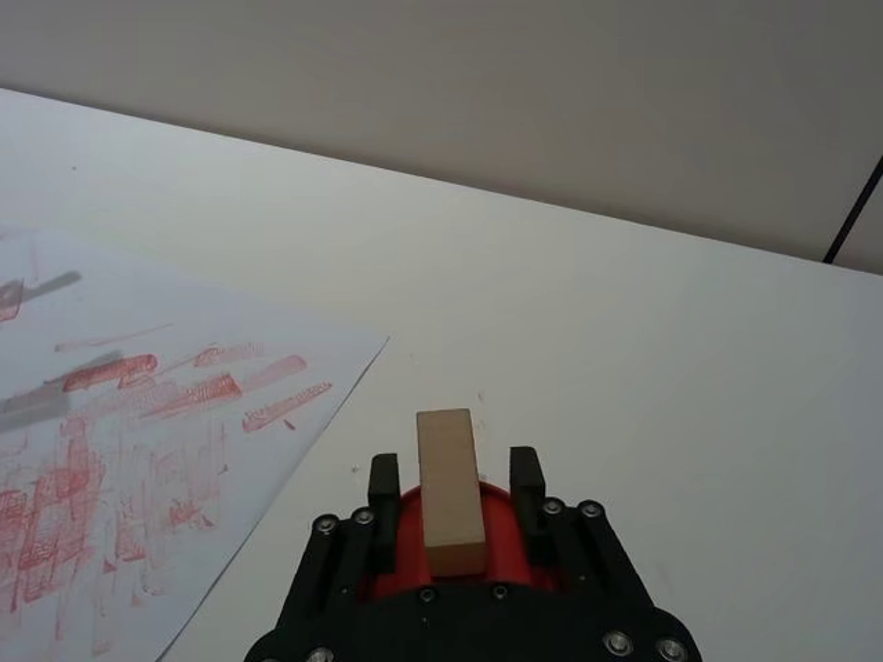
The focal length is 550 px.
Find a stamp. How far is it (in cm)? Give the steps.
Pixel: (450, 490)
Endpoints: (421, 495), (479, 490)
Apparent size = √((479 − 421)² + (495 − 490)²) = 58 px
True size ≈ 1.6 cm
Distance from the camera = focal length × true size / apparent size = 550 × 1.6 / 58 = 15.2 cm
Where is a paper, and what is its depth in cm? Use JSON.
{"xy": [166, 455], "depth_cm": 22.8}
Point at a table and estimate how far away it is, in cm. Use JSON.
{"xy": [661, 359], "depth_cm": 26.6}
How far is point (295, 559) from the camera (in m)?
0.197
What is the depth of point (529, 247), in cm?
32.6
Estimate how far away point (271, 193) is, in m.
0.377
